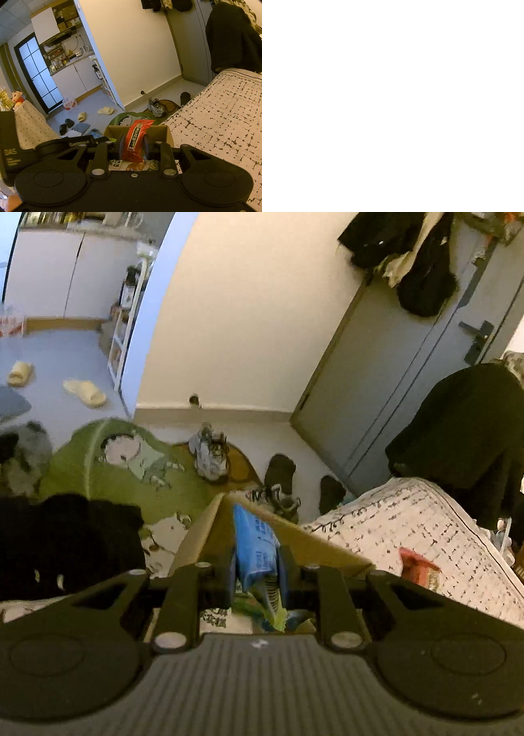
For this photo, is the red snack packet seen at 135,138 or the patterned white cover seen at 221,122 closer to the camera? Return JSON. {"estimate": "red snack packet"}
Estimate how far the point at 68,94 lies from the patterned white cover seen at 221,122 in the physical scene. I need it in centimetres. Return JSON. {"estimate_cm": 235}
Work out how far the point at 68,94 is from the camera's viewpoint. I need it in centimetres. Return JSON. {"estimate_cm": 206}
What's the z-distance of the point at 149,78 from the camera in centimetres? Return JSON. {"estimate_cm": 133}
